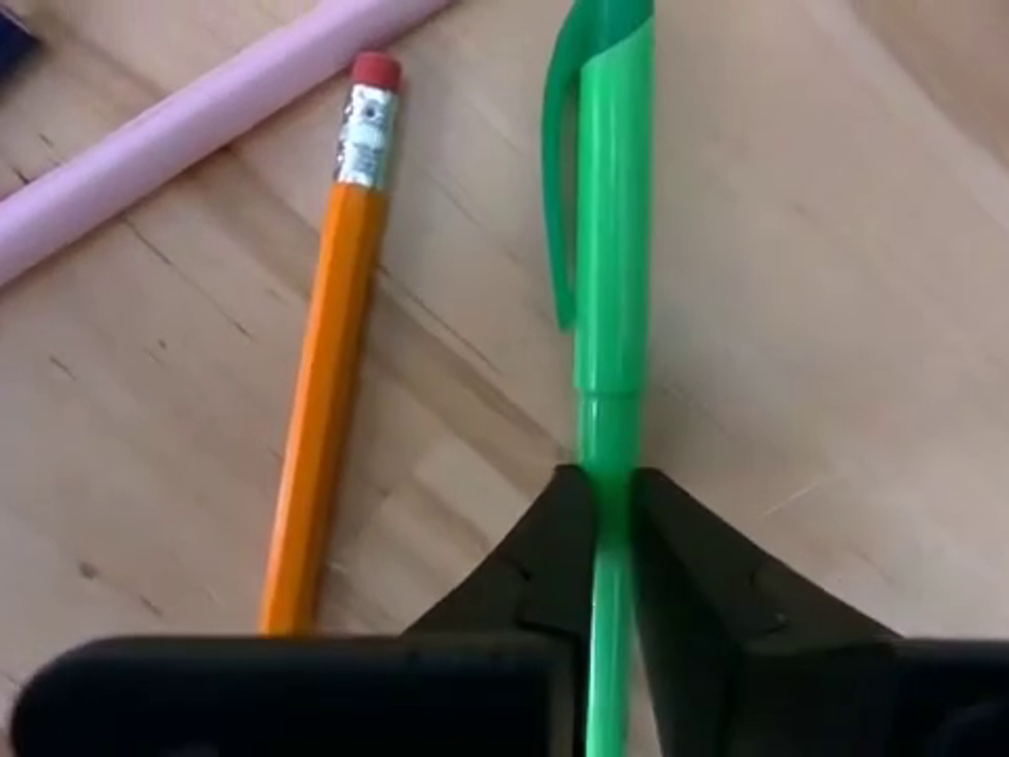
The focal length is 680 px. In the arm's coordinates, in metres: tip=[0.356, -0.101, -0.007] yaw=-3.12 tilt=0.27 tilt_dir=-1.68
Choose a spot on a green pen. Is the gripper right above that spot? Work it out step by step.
Green pen: pixel (604, 251)
Where the gripper would land: (615, 488)
Error right in the picture ≈ -0.004 m
Error up in the picture ≈ 0.039 m
Picture right, in the arm's axes = (cos(yaw), sin(yaw)) = (cos(-3.12), sin(-3.12)) = (-1.000, -0.022)
Picture up, in the arm's axes = (-sin(yaw), cos(yaw)) = (0.022, -1.000)
Move = error right · picture right + error up · picture up = -0.004 · (-1.000, -0.022) + 0.039 · (0.022, -1.000) = (0.005, -0.039) m
New position = tip + move = (0.356, -0.101) + (0.005, -0.039) = (0.361, -0.140) m
Distance to move = √(0.005² + (-0.039)²) = 0.039 m
Lined up (within 0.02 m)? 0.039 ≥ 0.02, so no
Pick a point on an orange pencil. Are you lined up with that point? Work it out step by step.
Orange pencil: pixel (324, 358)
Where the gripper would land: (615, 488)
Error right in the picture ≈ -0.048 m
Error up in the picture ≈ 0.023 m
Picture right, in the arm's axes = (cos(yaw), sin(yaw)) = (cos(-3.12), sin(-3.12)) = (-1.000, -0.022)
Picture up, in the arm's axes = (-sin(yaw), cos(yaw)) = (0.022, -1.000)
Move = error right · picture right + error up · picture up = -0.048 · (-1.000, -0.022) + 0.023 · (0.022, -1.000) = (0.049, -0.022) m
New position = tip + move = (0.356, -0.101) + (0.049, -0.022) = (0.405, -0.123) m
Distance to move = √(0.049² + (-0.022)²) = 0.054 m
Lined up (within 0.02 m)? 0.054 ≥ 0.02, so no
